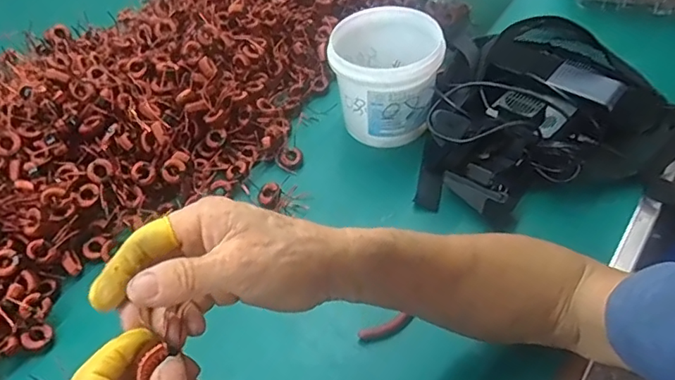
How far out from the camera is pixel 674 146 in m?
0.604

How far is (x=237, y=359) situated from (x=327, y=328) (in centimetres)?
8.6

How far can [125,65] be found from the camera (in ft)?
2.041

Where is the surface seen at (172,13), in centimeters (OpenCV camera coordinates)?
(-21.1, -22.6, 67.6)

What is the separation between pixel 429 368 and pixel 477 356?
0.137ft

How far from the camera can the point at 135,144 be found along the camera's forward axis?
1.948ft

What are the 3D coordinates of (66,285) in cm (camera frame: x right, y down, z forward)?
(-27.9, 9.8, 54.9)

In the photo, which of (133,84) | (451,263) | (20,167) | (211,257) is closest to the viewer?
(211,257)

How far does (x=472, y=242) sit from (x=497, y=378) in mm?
137

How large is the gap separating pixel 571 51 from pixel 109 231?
59.9cm

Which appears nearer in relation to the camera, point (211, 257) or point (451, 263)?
point (211, 257)

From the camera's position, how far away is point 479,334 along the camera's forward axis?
0.411m

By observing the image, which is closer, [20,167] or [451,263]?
[451,263]

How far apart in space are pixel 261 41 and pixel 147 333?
48.3cm

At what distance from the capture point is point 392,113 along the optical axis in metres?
0.598

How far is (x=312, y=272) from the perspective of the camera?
312 mm

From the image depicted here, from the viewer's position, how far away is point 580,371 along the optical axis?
1.383 ft

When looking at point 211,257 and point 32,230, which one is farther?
point 32,230

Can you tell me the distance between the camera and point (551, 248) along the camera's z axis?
0.421 metres

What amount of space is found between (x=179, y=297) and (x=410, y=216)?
0.334m

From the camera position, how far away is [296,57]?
710 millimetres

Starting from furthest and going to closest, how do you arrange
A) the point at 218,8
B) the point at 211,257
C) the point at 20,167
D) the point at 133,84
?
the point at 218,8 → the point at 133,84 → the point at 20,167 → the point at 211,257

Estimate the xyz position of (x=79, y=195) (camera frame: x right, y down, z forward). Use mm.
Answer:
(-262, 6, 540)
